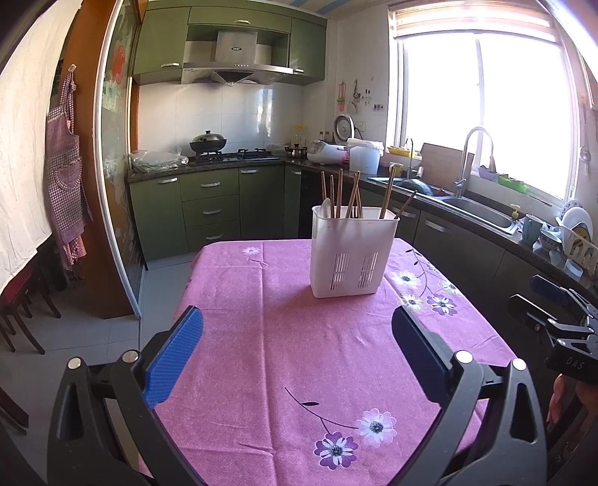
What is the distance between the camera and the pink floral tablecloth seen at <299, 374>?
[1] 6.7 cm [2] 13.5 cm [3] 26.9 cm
[3]
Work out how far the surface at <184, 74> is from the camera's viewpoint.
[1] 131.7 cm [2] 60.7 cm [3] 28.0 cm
[1]
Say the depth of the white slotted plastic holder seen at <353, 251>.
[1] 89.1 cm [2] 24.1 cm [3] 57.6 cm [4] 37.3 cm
[4]
